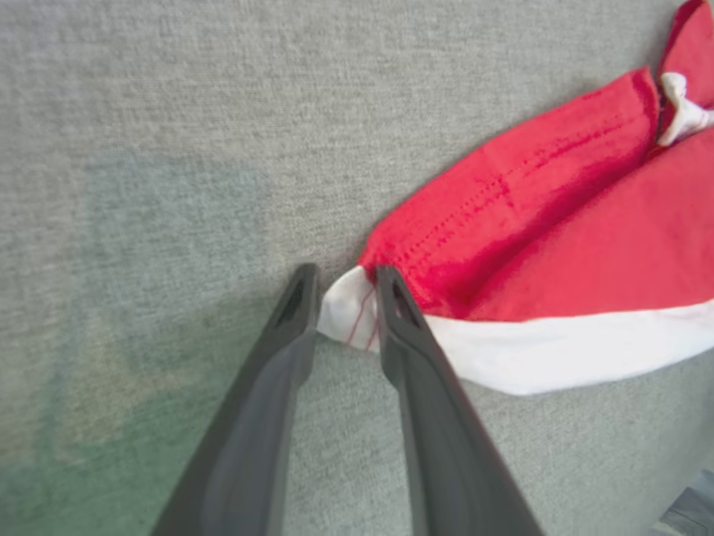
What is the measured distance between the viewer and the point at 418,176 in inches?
4.37

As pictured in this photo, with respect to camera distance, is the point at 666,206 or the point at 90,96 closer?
the point at 90,96

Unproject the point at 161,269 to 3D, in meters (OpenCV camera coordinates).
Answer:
(-0.045, 0.000, 0.080)

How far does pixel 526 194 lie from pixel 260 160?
87 millimetres

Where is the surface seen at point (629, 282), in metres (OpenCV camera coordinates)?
(0.099, 0.005, 0.136)

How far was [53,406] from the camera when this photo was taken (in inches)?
2.86

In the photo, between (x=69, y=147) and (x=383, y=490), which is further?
(x=383, y=490)

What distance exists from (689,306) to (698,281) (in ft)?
0.037

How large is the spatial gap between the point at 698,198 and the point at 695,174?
1.1 cm

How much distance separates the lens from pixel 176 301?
0.271 feet

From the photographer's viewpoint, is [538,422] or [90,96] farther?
[538,422]

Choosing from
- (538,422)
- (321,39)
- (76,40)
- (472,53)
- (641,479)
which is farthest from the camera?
(641,479)

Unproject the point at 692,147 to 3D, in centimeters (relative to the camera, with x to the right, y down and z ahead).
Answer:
(12.2, -4.4, 13.3)

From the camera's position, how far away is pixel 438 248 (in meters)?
0.110

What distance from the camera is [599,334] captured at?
5.10 inches

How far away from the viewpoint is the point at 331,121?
0.097 metres

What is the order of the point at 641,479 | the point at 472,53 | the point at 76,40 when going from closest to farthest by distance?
1. the point at 76,40
2. the point at 472,53
3. the point at 641,479

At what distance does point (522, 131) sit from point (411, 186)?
0.148 feet

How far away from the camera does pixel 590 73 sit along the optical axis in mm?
147

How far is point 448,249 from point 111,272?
0.291 feet

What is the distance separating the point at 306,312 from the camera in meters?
0.077

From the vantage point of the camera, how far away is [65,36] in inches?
2.73

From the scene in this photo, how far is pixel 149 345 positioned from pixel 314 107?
0.236 ft
